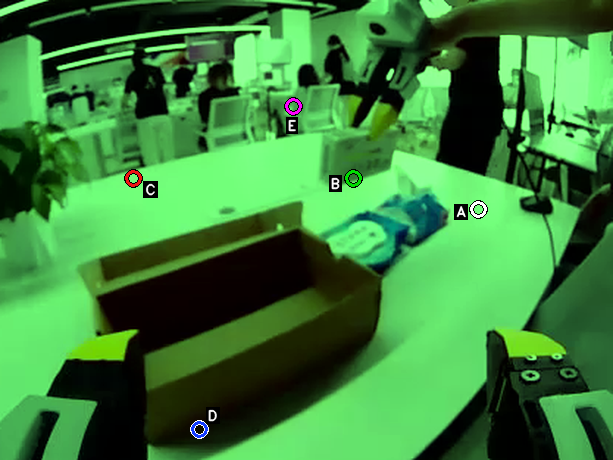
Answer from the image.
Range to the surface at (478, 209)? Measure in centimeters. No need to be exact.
About 64 centimeters.
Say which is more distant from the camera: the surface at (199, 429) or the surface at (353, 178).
The surface at (353, 178).
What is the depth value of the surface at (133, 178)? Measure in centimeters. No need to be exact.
About 96 centimeters.
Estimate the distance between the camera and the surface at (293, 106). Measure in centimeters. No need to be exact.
About 325 centimeters.
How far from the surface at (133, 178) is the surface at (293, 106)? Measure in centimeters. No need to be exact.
About 262 centimeters.
